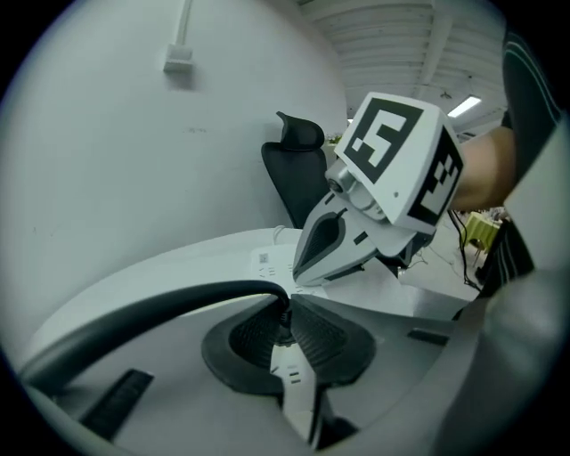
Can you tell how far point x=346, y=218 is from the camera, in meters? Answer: approximately 0.122 meters
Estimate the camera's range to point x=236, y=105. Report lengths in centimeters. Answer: approximately 41.8 centimeters
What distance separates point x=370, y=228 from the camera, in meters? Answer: approximately 0.094 meters
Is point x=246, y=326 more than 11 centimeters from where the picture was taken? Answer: no
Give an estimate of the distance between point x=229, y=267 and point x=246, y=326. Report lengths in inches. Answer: approximately 8.3 inches
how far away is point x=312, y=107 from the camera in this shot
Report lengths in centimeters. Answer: approximately 80.3 centimeters
